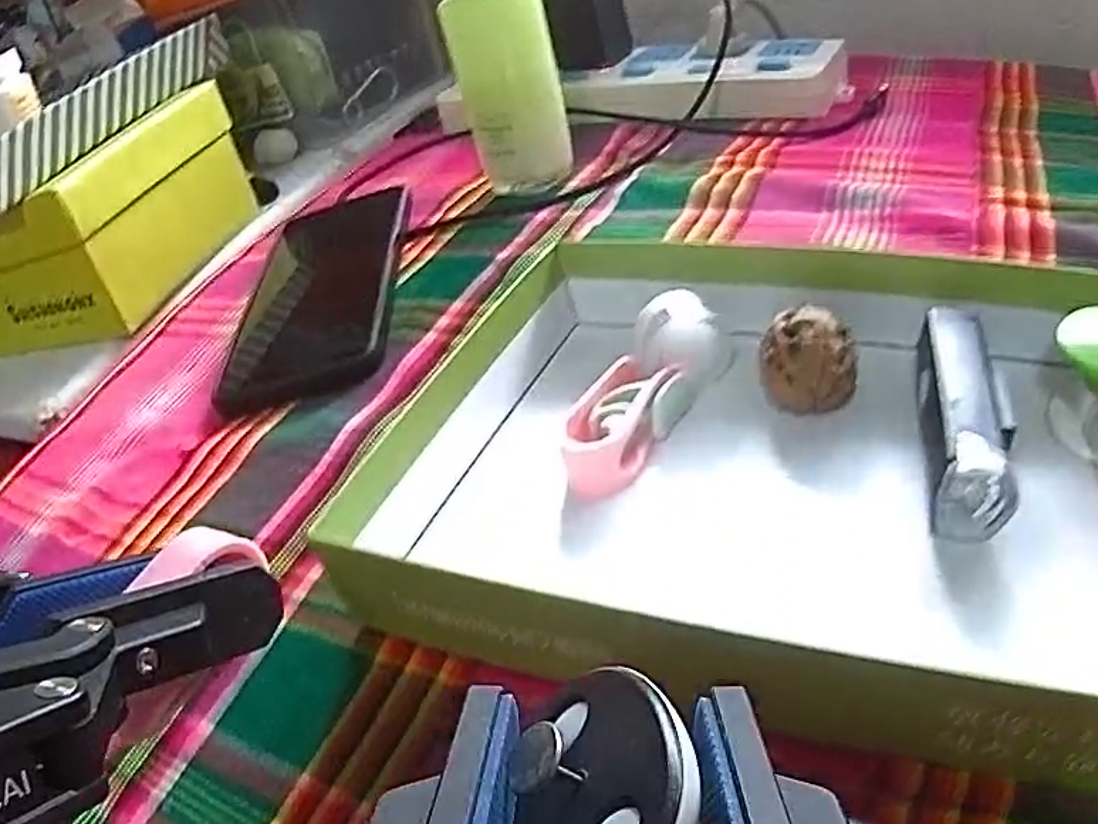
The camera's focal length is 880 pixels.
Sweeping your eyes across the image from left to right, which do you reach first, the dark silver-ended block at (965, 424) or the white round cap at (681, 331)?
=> the white round cap
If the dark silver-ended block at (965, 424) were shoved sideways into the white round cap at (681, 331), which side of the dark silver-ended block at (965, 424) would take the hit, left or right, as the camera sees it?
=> left
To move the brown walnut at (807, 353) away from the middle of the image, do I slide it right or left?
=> right
